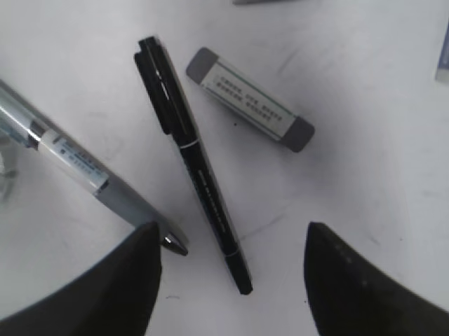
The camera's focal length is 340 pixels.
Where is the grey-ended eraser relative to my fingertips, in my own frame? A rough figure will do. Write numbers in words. one centimetre right; four centimetres up; five centimetres forward
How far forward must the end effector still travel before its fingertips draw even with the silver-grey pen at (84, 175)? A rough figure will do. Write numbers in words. five centimetres
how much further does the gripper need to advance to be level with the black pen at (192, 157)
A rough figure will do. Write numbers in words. five centimetres
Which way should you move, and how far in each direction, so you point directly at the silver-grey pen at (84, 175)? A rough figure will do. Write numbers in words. seven centimetres left; one centimetre up
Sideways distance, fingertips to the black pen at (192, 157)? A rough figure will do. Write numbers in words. two centimetres left
